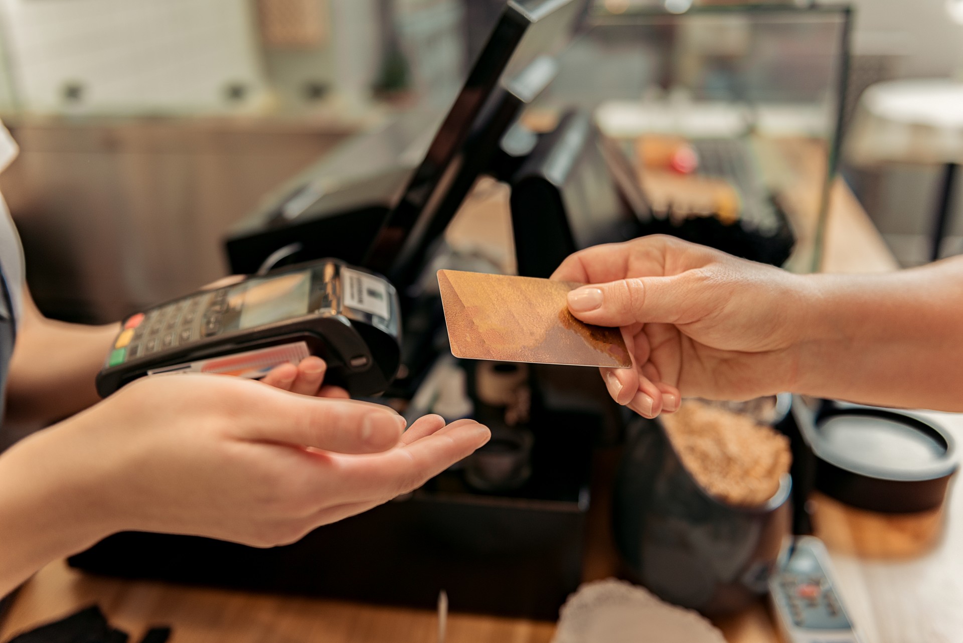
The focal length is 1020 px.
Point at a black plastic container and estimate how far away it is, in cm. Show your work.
Position in the image: (694, 528)
Edges: (621, 463), (766, 592)
Size in pixels = √((766 - 621)² + (592 - 463)²) = 194 px
True size ≈ 10.7 cm
Depth = focal length · true size / size in pixels = 1020 · 10.7 / 194 = 56.3 cm
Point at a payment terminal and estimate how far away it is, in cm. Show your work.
Position in the image: (268, 328)
Edges: (112, 348), (397, 317)
Size in pixels = √((397 - 112)² + (348 - 317)²) = 287 px
True size ≈ 14.1 cm
Depth = focal length · true size / size in pixels = 1020 · 14.1 / 287 = 50.1 cm
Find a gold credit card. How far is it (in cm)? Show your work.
Position in the image: (523, 322)
Edges: (442, 297), (627, 353)
Size in pixels = √((627 - 442)² + (353 - 297)²) = 193 px
True size ≈ 8.4 cm
Depth = focal length · true size / size in pixels = 1020 · 8.4 / 193 = 44.4 cm
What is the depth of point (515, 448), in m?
0.585
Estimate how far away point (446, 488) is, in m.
0.583
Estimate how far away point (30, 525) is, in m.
0.430
